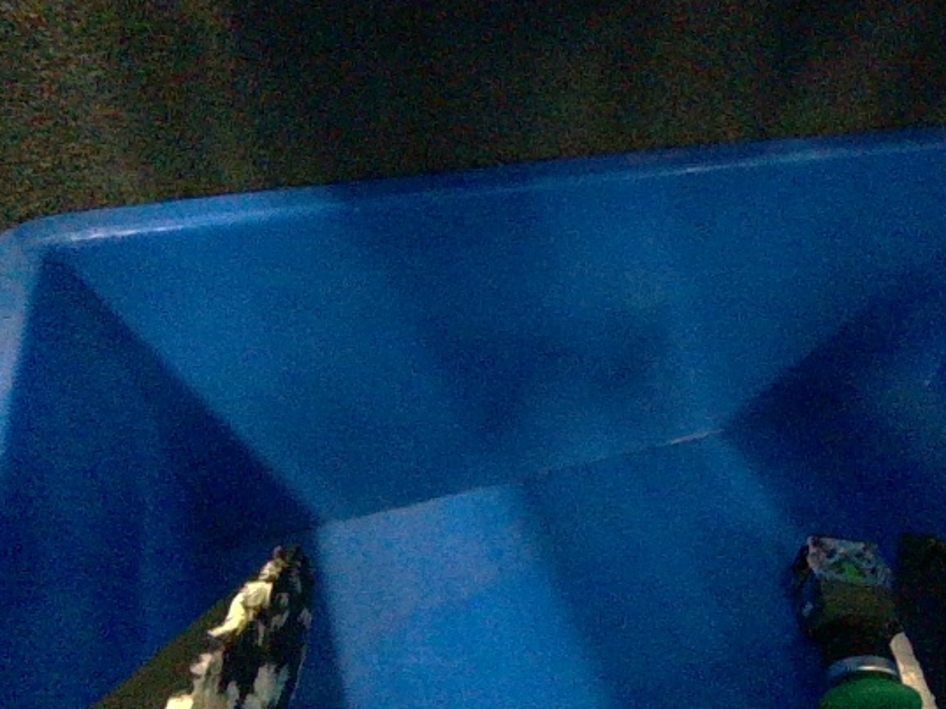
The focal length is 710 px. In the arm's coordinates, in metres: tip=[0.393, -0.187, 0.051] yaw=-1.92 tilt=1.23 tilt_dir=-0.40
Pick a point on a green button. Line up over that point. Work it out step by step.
Green button: pixel (871, 706)
Where the gripper would land: below the picture
Error right in the picture ≈ 0.137 m
Error up in the picture ≈ 0.036 m
Picture right, in the arm's axes = (cos(yaw), sin(yaw)) = (cos(-1.92), sin(-1.92)) = (-0.342, -0.940)
Picture up, in the arm's axes = (-sin(yaw), cos(yaw)) = (0.940, -0.342)
Move = error right × picture right + error up × picture up = 0.137 × (-0.342, -0.940) + 0.036 × (0.940, -0.342) = (-0.013, -0.141) m
Target = tip + move = (0.393, -0.187) + (-0.013, -0.141) = (0.380, -0.328) m
Length of the move = √((-0.013)² + (-0.141)²) = 0.142 m
Lined up before the move (within 0.02 m)? 0.142 ≥ 0.02, so no
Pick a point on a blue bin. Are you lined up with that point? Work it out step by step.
Blue bin: pixel (554, 407)
Where the gripper would land: below the picture
Error right in the picture ≈ 0.017 m
Error up in the picture ≈ 0.167 m
Picture right, in the arm's axes = (cos(yaw), sin(yaw)) = (cos(-1.92), sin(-1.92)) = (-0.342, -0.940)
Picture up, in the arm's axes = (-sin(yaw), cos(yaw)) = (0.940, -0.342)
Move = error right × picture right + error up × picture up = 0.017 × (-0.342, -0.940) + 0.167 × (0.940, -0.342) = (0.151, -0.073) m
Target = tip + move = (0.393, -0.187) + (0.151, -0.073) = (0.544, -0.260) m
Length of the move = √(0.151² + (-0.073)²) = 0.168 m
Lined up (within 0.02 m)? 0.168 ≥ 0.02, so no
